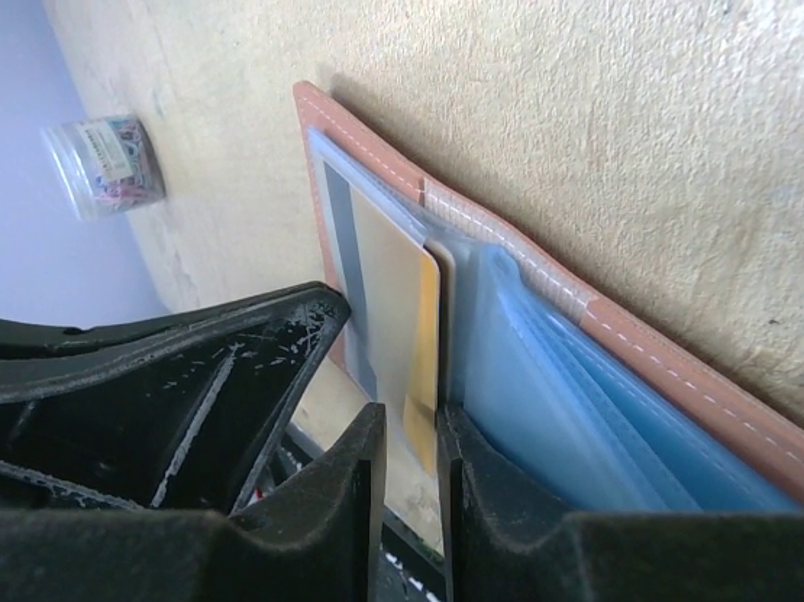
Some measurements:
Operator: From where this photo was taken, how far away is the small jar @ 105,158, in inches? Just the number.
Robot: 13.7
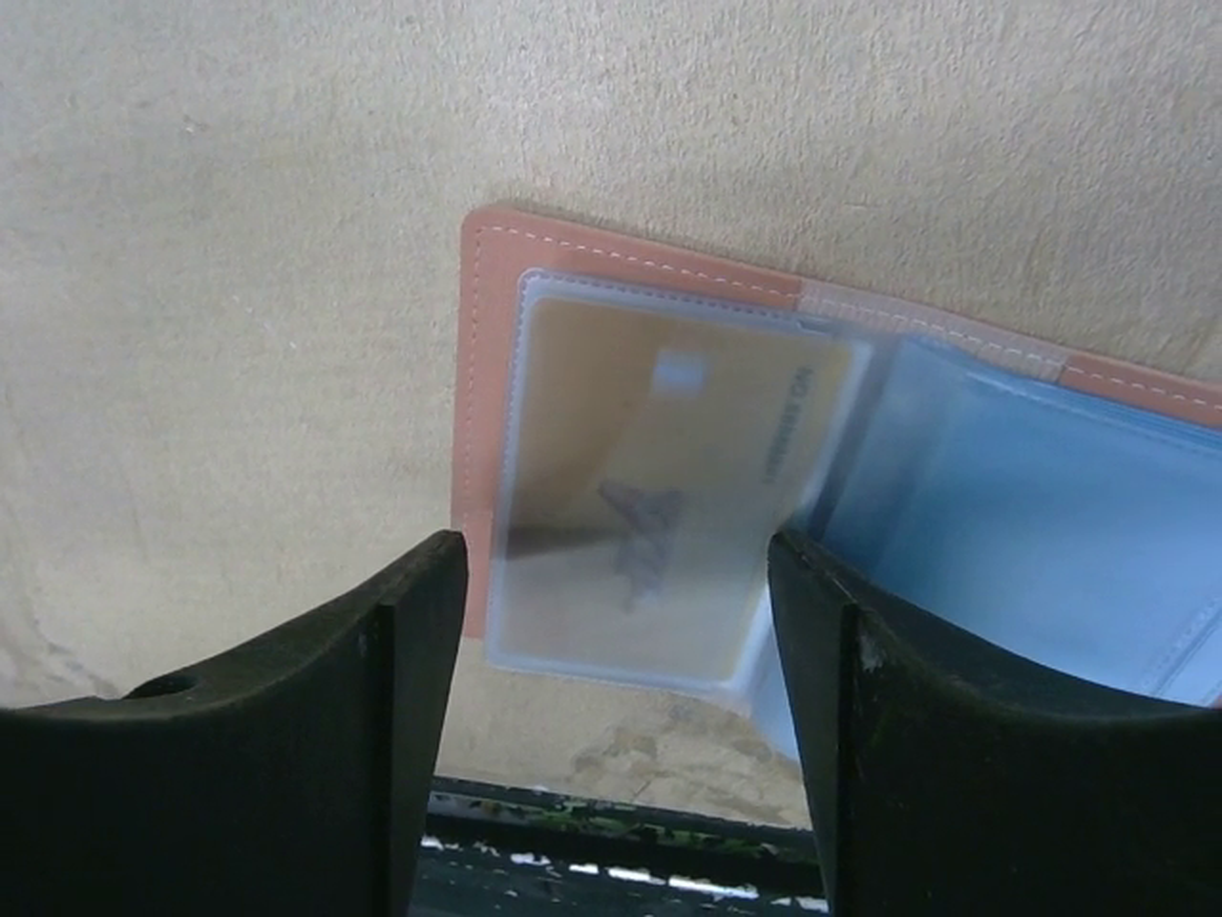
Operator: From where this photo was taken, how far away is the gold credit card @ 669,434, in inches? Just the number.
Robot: 5.7
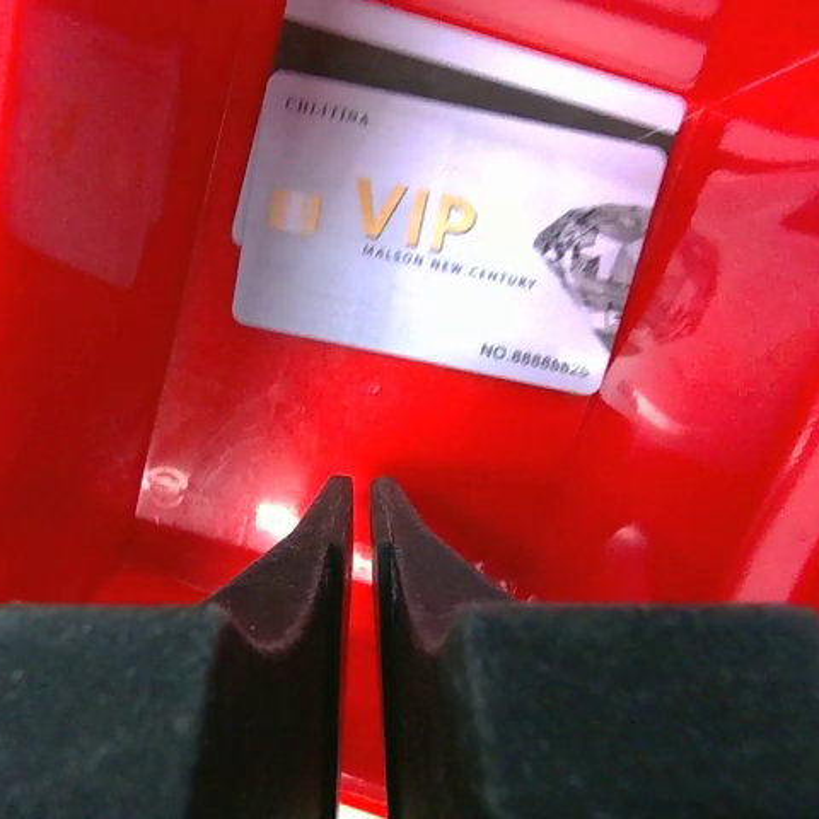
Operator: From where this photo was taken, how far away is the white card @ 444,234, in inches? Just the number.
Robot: 5.7
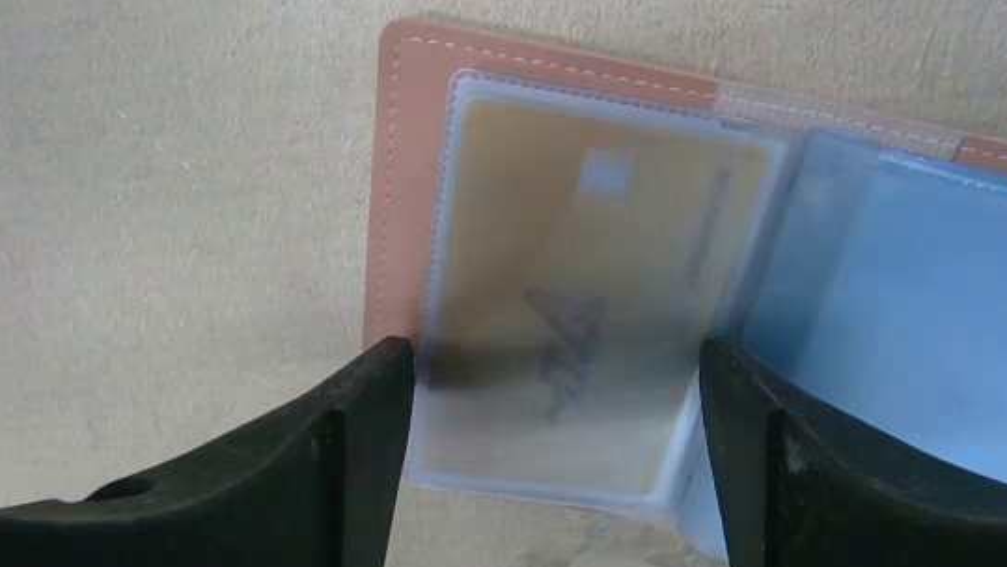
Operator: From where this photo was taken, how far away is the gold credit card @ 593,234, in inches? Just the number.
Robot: 5.7
